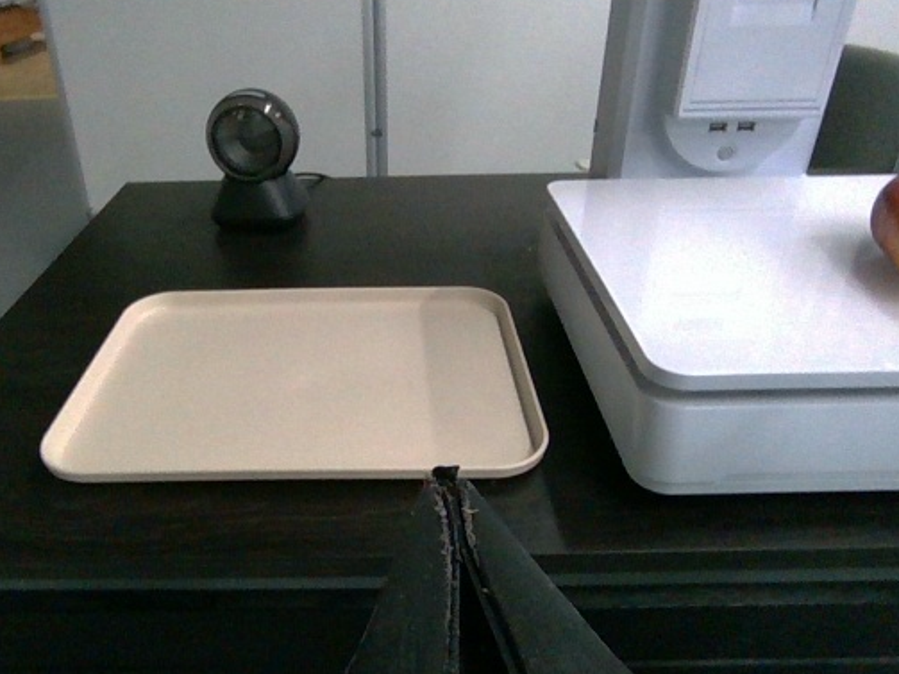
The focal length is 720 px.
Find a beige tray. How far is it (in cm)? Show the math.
Location: (235, 383)
Opposite edges: (76, 387), (530, 381)
Size in pixels = sqrt((530 - 76)**2 + (387 - 381)**2) = 454 px
True size ~ 30.5 cm
Distance = focal length * true size / size in pixels = 720 * 30.5 / 454 = 48.4 cm
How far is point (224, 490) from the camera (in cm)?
41.5
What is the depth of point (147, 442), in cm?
44.9
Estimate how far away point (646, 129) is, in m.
0.634
